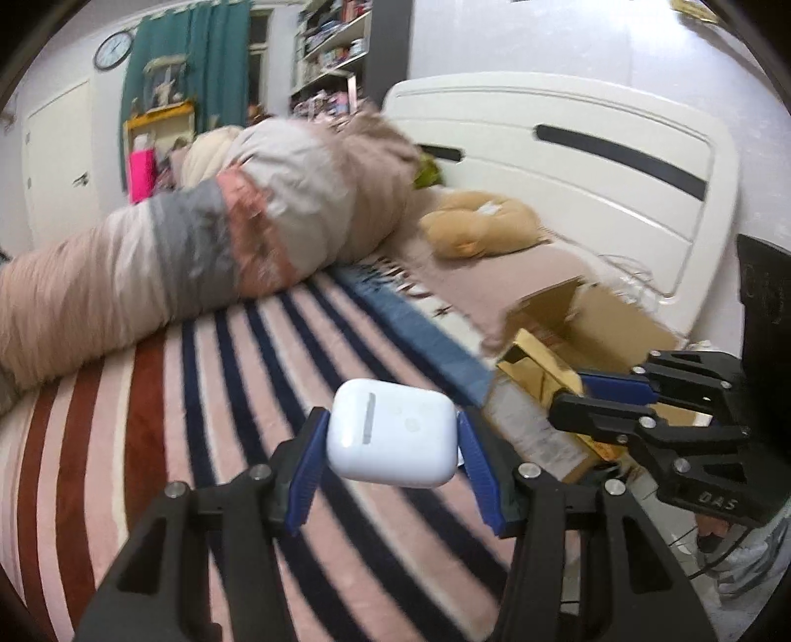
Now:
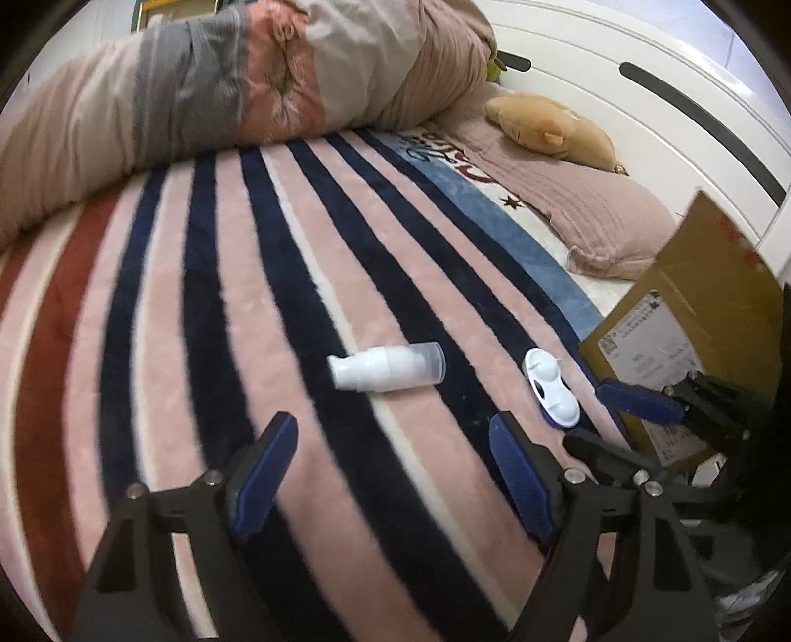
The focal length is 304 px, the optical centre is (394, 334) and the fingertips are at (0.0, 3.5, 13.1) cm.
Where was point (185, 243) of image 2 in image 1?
[225, 386]
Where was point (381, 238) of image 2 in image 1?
[345, 368]
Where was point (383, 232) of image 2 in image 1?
[346, 364]
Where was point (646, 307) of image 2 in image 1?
[501, 384]
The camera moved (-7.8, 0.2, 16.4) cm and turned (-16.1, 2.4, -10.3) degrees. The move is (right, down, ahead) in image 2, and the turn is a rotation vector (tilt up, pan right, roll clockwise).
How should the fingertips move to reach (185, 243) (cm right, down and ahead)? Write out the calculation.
In image 1: (225, 386)
Lens distortion: too large to triangulate
Depth ≈ 20.9 cm
Right of the camera ≈ -18.1 cm
Down from the camera ≈ -7.9 cm
Offset = (right, down, depth) − fingertips = (-18.1, -7.9, 20.9) − (0.0, 3.5, 13.1) = (-18.1, -11.4, 7.8) cm
Between the fingers? no
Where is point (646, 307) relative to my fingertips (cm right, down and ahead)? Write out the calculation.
In image 1: (501, 384)
Lens distortion: too large to triangulate
Depth ≈ 16.1 cm
Right of the camera ≈ 18.1 cm
Down from the camera ≈ -2.0 cm
Offset = (right, down, depth) − fingertips = (18.1, -2.0, 16.1) − (0.0, 3.5, 13.1) = (18.1, -5.5, 3.0) cm
Between the fingers? no
